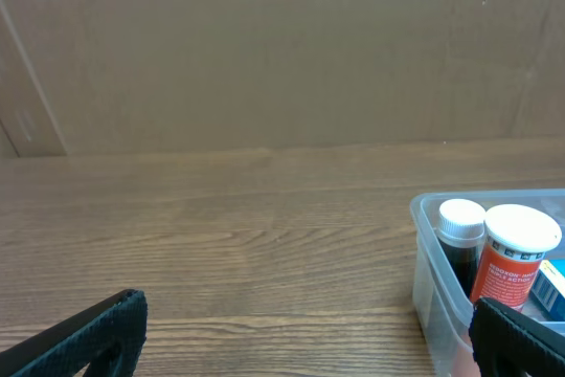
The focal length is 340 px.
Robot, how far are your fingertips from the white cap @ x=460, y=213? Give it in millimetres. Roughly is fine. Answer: 165 mm
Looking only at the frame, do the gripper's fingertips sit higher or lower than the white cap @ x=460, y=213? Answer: lower
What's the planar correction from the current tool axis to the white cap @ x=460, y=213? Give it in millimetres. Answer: right: 101 mm, down: 40 mm
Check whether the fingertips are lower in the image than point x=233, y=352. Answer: no
